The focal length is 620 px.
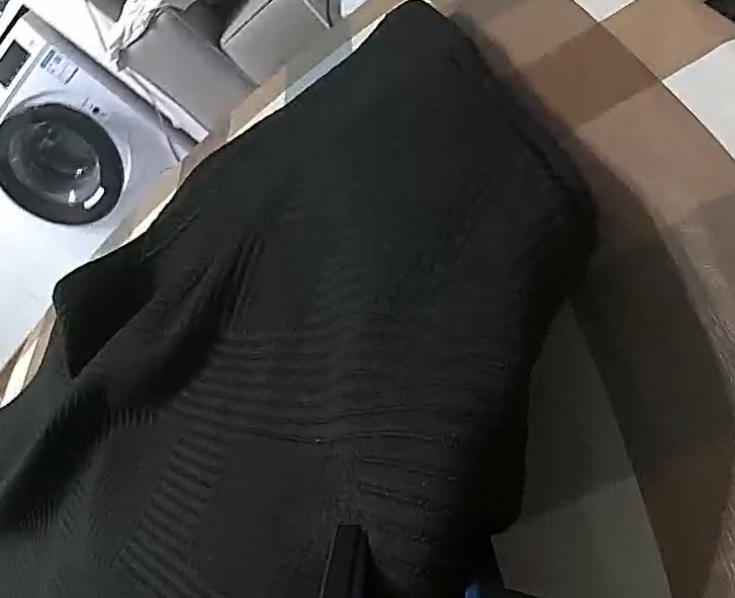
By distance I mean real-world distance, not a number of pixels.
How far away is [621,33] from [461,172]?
0.11 metres

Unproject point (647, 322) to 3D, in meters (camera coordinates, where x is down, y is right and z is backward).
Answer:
(0.005, 0.079, -0.163)

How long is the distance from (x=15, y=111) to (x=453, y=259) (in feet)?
7.08

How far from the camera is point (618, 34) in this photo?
25.0 cm

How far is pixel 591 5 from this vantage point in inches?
10.92

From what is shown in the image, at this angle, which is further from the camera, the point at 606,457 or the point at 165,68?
the point at 165,68

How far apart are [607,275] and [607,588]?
9.5 centimetres

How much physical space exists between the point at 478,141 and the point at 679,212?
0.08 metres

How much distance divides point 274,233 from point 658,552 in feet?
0.68

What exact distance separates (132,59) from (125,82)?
390 mm

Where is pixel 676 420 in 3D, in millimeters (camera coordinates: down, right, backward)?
(29, 79, -141)

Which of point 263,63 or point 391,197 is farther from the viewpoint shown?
point 263,63

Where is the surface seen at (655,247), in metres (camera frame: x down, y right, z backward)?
(-0.018, 0.087, -0.175)

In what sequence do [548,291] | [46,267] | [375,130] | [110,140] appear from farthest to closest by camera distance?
[46,267] → [110,140] → [375,130] → [548,291]

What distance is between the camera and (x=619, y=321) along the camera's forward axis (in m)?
0.17

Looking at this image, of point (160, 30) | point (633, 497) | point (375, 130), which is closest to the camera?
point (633, 497)

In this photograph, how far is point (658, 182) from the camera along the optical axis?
0.19 m

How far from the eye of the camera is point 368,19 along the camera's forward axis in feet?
1.53

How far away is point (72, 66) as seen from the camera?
5.864ft

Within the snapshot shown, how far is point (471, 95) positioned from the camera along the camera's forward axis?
0.26 metres

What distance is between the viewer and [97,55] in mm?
1822

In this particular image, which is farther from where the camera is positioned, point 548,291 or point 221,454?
point 221,454

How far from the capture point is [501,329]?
0.16m
